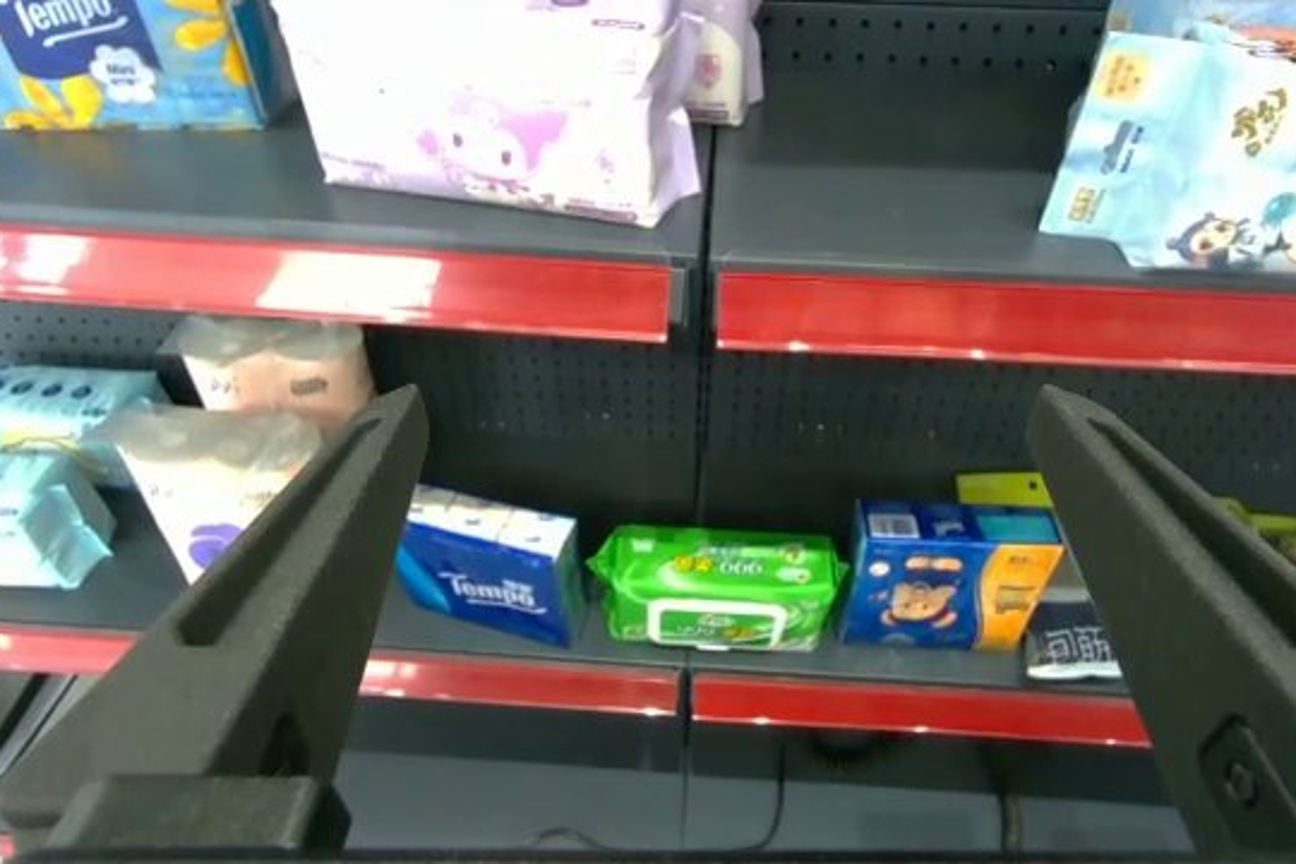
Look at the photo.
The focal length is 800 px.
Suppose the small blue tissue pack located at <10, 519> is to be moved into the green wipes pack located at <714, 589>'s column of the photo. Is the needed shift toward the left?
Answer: No.
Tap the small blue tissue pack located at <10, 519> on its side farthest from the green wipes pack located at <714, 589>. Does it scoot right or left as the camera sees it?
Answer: Right.
